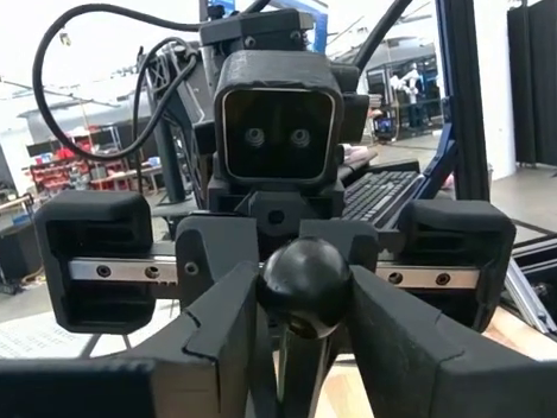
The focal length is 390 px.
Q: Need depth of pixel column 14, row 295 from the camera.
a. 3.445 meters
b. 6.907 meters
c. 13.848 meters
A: a
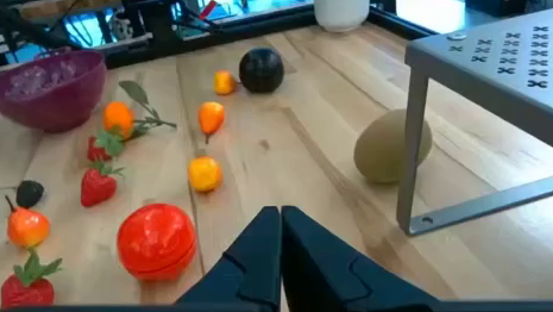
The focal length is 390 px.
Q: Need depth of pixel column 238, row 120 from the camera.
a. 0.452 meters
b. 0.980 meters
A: a
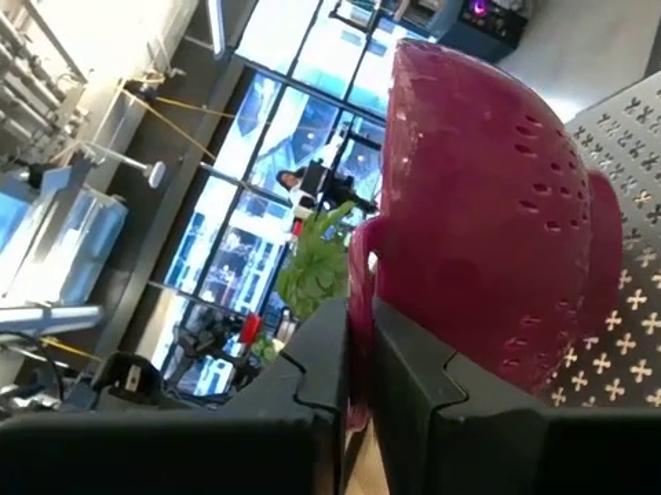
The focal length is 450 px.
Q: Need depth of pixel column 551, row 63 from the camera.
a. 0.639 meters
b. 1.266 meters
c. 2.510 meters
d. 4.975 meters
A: c
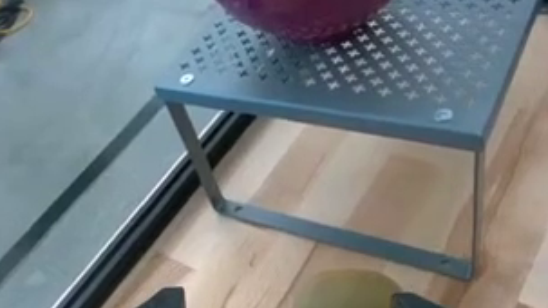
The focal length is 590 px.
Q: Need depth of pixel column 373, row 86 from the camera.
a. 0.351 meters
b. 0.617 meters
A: a
